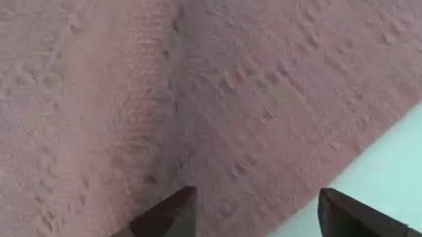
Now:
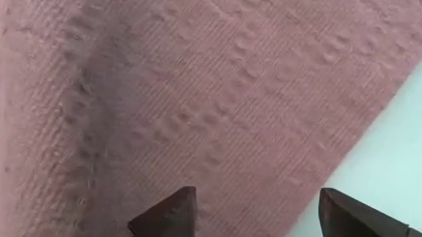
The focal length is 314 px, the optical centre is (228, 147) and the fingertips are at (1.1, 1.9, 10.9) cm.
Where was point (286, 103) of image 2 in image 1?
[343, 74]
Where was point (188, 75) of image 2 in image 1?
[258, 33]
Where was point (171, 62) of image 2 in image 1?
[245, 17]
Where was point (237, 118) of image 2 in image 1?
[295, 82]
